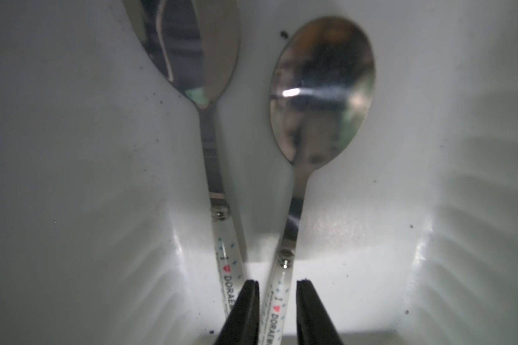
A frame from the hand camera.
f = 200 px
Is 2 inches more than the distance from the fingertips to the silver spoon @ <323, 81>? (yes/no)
no
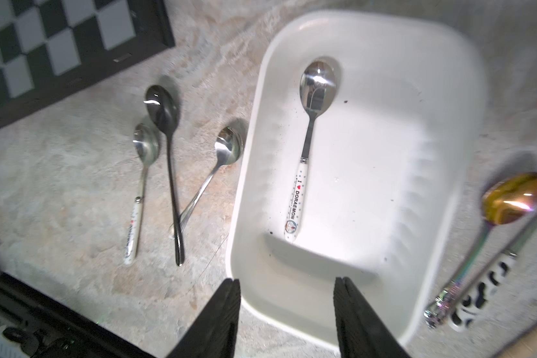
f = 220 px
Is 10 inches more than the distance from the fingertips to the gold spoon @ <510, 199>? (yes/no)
yes
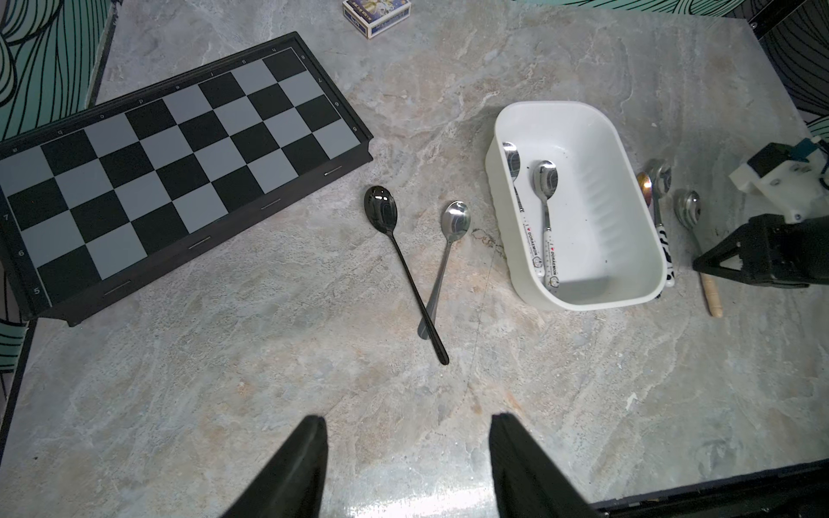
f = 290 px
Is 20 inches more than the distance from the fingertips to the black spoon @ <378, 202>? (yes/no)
yes
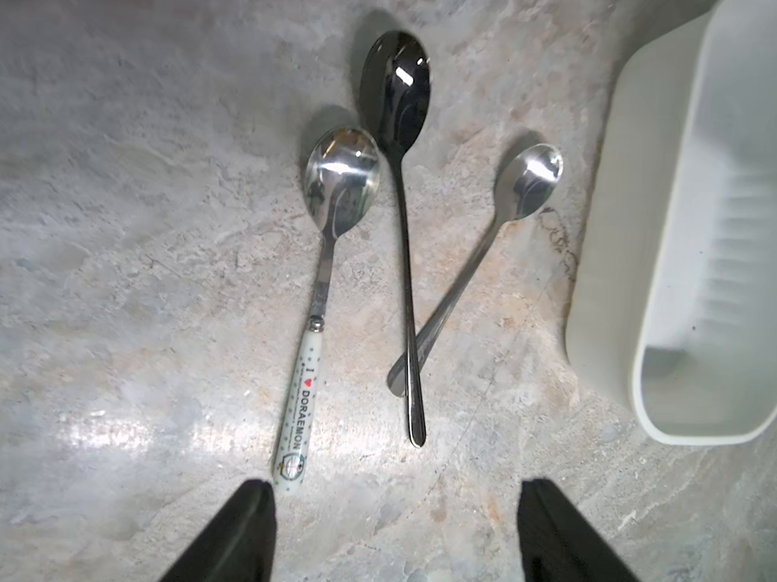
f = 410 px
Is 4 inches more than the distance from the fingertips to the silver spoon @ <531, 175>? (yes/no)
no
